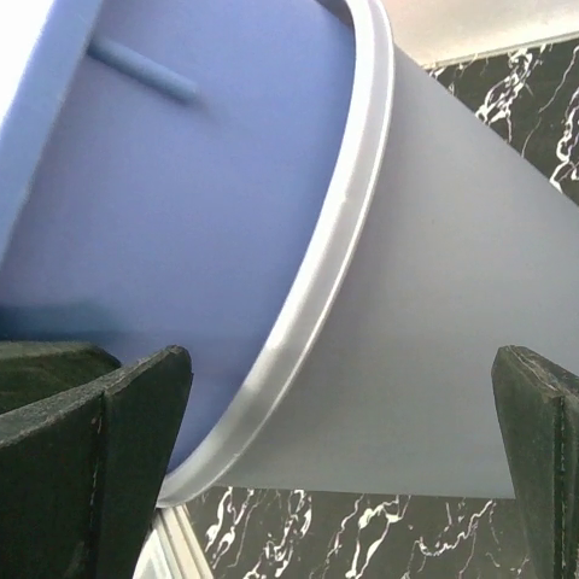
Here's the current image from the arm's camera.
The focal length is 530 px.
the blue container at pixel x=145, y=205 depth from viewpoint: 5 inches
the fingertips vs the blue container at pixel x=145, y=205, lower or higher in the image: lower
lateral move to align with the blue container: 2 inches left
